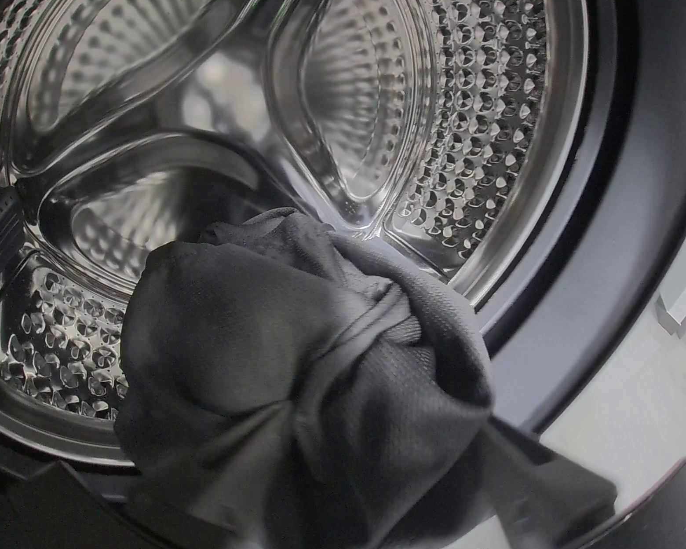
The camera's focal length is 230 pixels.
| distance camera to the spot at pixel (505, 292) | 11.5 cm |
| distance camera to the spot at pixel (310, 196) | 26.9 cm |
| distance camera to the spot at pixel (399, 174) | 32.2 cm |
| distance camera to the spot at pixel (381, 163) | 32.4 cm |
| distance camera to the spot at pixel (514, 218) | 11.8 cm |
| distance camera to the spot at pixel (533, 367) | 9.1 cm |
| true distance the spot at pixel (310, 196) to the spot at pixel (514, 218) | 21.8 cm |
